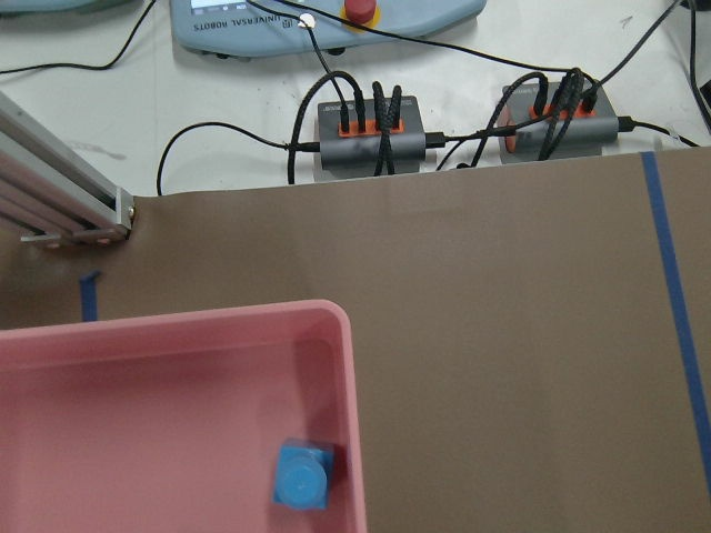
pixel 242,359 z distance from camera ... 34.0 centimetres
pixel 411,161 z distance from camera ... 46.2 centimetres
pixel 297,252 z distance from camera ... 35.7 centimetres
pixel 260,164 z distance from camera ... 48.4 centimetres
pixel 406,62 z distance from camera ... 51.2 centimetres
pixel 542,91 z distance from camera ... 44.5 centimetres
